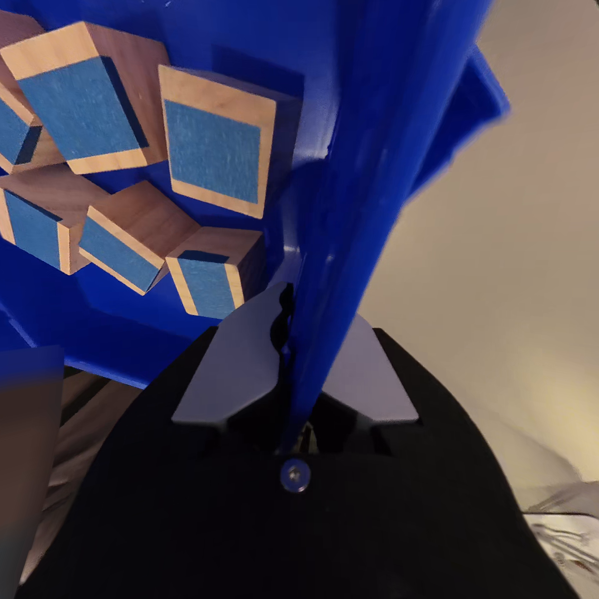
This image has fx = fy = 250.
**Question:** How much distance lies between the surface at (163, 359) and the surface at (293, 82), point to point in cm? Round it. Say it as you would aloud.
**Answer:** Twenty centimetres.

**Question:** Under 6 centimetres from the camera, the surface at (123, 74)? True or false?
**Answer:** False.

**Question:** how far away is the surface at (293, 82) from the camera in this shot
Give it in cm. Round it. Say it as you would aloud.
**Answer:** Ten centimetres.

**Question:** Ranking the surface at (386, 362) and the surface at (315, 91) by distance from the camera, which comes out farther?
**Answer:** The surface at (315, 91).

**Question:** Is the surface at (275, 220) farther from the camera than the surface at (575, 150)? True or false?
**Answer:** False.

